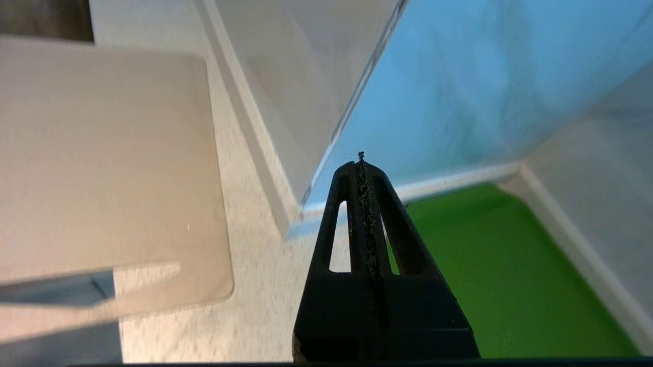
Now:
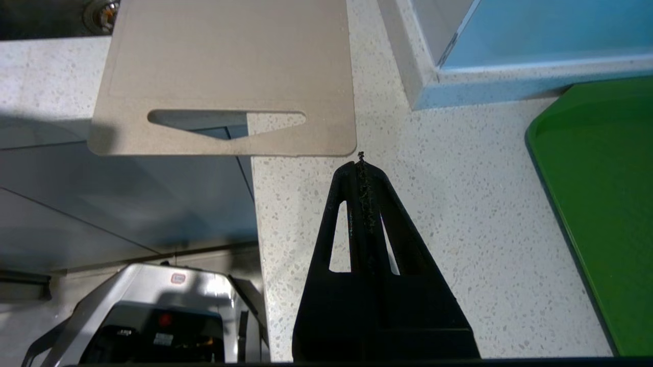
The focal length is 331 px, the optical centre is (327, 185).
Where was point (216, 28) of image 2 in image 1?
[75, 179]
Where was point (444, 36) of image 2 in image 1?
[301, 182]
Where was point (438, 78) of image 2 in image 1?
[302, 216]
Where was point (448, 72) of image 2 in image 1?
[310, 209]
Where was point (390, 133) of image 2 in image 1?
[265, 267]
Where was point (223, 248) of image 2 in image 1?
out of view
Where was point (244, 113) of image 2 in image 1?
[110, 271]
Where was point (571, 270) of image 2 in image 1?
out of view
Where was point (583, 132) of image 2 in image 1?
[424, 238]
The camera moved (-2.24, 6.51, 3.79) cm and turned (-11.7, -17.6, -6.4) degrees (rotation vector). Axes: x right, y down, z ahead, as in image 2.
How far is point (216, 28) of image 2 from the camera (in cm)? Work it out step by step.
In image 1: (75, 179)
Lens distortion: small
Corrected for the turn = (75, 179) rotated by (11.7, 17.6, 6.4) degrees = (209, 97)
Parallax in y = 97 - 28 = 69 px
Pixels from centre = 97 - 185 = -88 px
Depth = (focal length × move down - pixels from centre × move ahead) / parallax = (331 × 6.51 - (-88) × 3.79) / 69 = (2154.81 - (-333.52)) / 69 = 2488.33 / 69 = 36.1 cm
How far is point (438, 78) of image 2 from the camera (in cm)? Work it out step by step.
In image 1: (302, 216)
Lens distortion: small
Corrected for the turn = (302, 216) rotated by (11.7, 17.6, 6.4) degrees = (406, 150)
Parallax in y = 150 - 78 = 72 px
Pixels from centre = 150 - 185 = -35 px
Depth = (focal length × move down - pixels from centre × move ahead) / parallax = (331 × 6.51 - (-35) × 3.79) / 72 = (2154.81 - (-132.65)) / 72 = 2287.46 / 72 = 31.8 cm
